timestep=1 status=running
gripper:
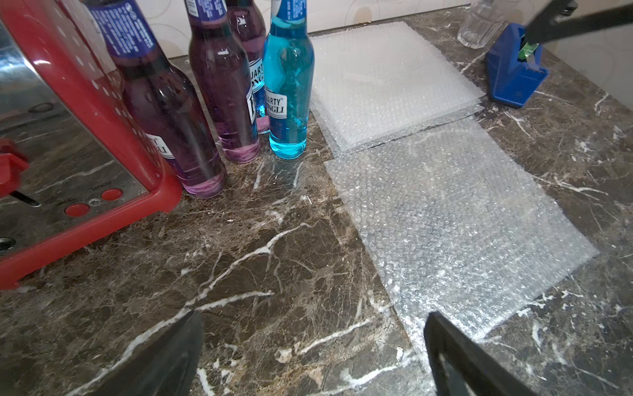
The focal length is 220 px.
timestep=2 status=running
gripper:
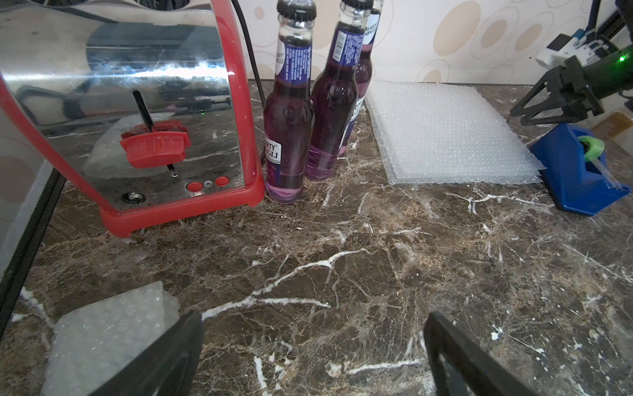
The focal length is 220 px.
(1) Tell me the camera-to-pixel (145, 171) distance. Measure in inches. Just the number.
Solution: 8.0
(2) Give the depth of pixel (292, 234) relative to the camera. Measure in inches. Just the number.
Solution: 11.6
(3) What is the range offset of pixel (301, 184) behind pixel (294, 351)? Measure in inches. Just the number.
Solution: 2.7
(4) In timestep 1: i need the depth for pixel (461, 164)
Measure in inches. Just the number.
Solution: 13.9
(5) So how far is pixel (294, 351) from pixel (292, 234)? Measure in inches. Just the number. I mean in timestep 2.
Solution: 4.8
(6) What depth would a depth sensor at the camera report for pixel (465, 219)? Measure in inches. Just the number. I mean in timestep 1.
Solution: 12.2
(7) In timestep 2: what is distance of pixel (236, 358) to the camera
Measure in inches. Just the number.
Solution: 8.6
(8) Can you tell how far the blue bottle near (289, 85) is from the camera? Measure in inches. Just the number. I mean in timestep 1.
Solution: 8.8
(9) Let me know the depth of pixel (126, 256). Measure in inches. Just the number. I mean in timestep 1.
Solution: 9.7
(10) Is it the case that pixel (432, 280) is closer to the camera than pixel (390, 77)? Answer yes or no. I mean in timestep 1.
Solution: Yes.
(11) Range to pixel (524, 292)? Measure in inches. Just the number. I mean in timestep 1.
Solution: 10.7
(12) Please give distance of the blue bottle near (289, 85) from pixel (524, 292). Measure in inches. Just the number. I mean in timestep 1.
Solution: 14.2
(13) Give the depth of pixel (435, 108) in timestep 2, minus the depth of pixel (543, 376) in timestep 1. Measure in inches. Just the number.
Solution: 9.9
